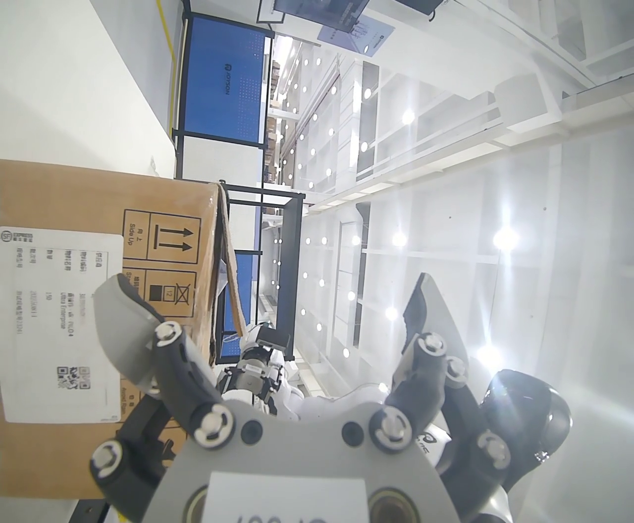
closer to camera (the blue wall panel @ 207,113 vs the spot at pixel 555,316): blue wall panel @ 207,113
the brown cardboard box @ 163,198 distance to camera (meters): 0.15
the spot at pixel 121,235 depth (meters): 0.14
estimated depth of the spot at pixel 352,38 (meters): 2.82
estimated depth of the spot at pixel 502,261 (meters): 3.87
the spot at pixel 107,385 range from camera (meters): 0.15
the spot at pixel 526,86 depth value (meters): 3.22
